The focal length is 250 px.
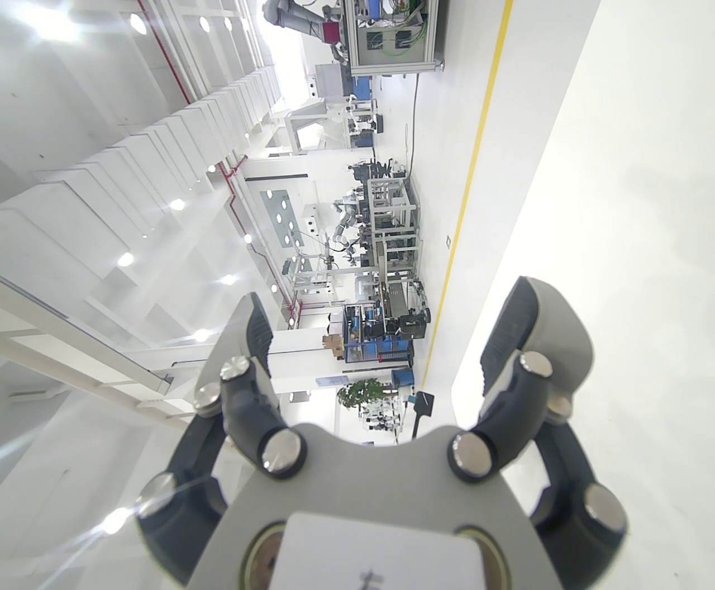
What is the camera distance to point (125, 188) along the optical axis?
2804 millimetres

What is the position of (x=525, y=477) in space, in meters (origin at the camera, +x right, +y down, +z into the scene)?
(0.247, 0.340, 0.420)

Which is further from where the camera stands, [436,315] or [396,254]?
[396,254]

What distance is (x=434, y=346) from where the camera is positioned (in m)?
3.746

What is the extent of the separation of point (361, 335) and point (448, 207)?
3349mm

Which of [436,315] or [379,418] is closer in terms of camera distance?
[436,315]

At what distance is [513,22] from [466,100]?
0.628m

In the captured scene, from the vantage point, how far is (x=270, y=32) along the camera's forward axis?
5.052 m

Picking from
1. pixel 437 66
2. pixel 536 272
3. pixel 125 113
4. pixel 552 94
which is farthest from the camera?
pixel 125 113

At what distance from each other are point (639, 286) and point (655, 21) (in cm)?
20.3

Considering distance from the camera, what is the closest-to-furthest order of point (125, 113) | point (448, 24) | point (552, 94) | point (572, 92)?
point (572, 92) → point (552, 94) → point (448, 24) → point (125, 113)

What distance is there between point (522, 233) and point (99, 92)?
16.166ft

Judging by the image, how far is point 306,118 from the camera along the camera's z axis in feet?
16.764

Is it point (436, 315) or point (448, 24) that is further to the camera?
point (436, 315)

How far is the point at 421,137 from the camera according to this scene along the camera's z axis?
3.419m

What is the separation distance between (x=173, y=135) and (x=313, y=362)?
4.501m

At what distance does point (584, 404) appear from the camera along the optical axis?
0.284 meters

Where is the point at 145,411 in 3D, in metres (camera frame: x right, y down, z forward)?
(-4.624, 2.680, 4.935)

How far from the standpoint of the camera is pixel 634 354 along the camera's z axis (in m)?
0.222

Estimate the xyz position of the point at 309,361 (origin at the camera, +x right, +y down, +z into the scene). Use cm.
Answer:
(-152.0, 187.9, 544.9)

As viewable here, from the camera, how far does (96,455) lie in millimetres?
4083

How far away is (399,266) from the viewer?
4.749m

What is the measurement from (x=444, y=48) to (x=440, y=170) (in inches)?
42.10
